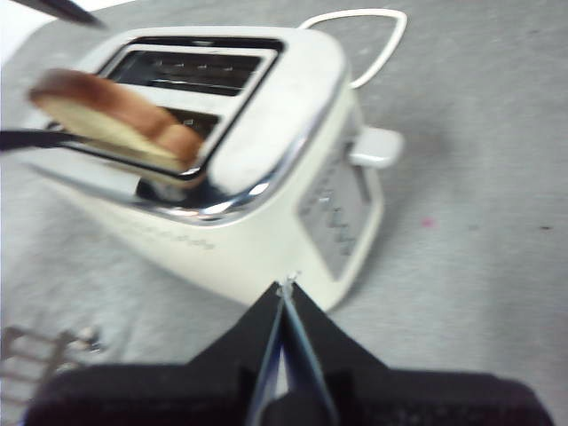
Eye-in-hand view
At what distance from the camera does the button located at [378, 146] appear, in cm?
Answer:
25.5 cm
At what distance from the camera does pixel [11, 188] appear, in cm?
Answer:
61.6 cm
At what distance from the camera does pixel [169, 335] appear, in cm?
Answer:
38.5 cm
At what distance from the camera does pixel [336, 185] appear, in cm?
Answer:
25.8 cm
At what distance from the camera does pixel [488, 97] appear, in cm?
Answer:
41.2 cm
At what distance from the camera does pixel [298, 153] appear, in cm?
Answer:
21.4 cm
